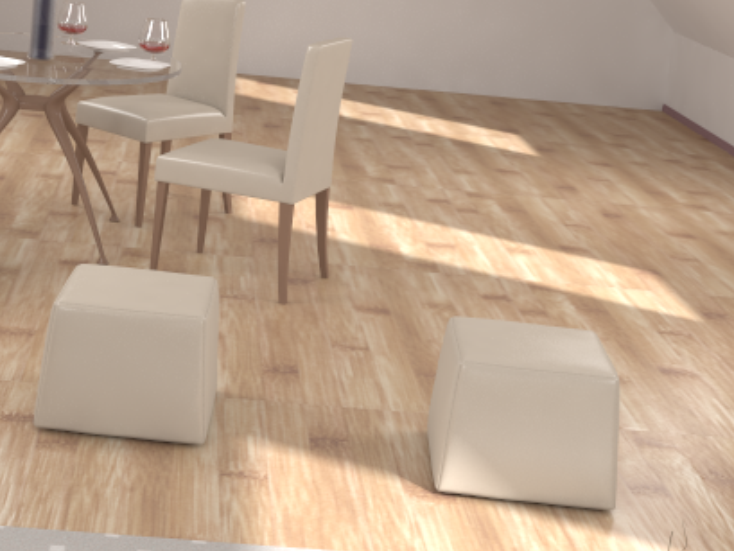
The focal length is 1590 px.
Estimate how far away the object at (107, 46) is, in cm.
693.5
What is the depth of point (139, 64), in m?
6.481
